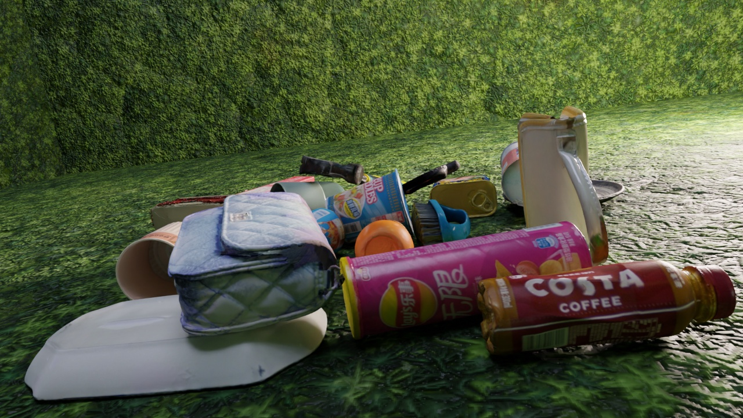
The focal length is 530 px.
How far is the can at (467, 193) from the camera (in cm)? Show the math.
Edges: (430, 198), (496, 192)
Physical size across the line of sight ≈ 10.6 cm
Apparent size = √((496 - 430)² + (198 - 192)²) = 66 px
Depth = focal length · physical size / apparent size = 530 · 10.6 / 66 = 85.1 cm
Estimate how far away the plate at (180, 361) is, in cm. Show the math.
Edges: (34, 357), (325, 334)
Physical size across the line of sight ≈ 26.6 cm
Apparent size = √((325 - 34)² + (357 - 334)²) = 292 px
Depth = focal length · physical size / apparent size = 530 · 26.6 / 292 = 48.3 cm
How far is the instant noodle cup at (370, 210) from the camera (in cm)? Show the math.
Edges: (327, 208), (402, 187)
Physical size across the line of sight ≈ 11.1 cm
Apparent size = √((402 - 327)² + (208 - 187)²) = 78 px
Depth = focal length · physical size / apparent size = 530 · 11.1 / 78 = 75.4 cm
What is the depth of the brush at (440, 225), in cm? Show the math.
Edges: (412, 222), (470, 222)
Physical size across the line of sight ≈ 7.5 cm
Apparent size = 470 - 412 = 58 px
Depth = focal length · physical size / apparent size = 530 · 7.5 / 58 = 68.5 cm
